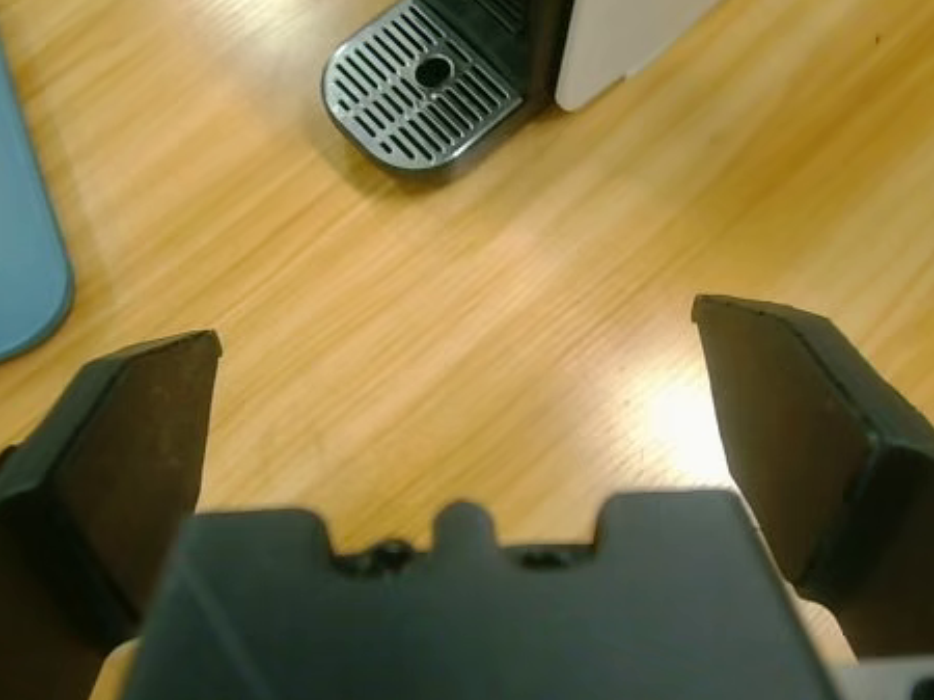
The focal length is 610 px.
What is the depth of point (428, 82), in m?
0.30
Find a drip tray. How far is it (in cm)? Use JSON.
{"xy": [414, 96], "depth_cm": 29.6}
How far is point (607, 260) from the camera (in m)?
0.30
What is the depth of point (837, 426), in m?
0.08
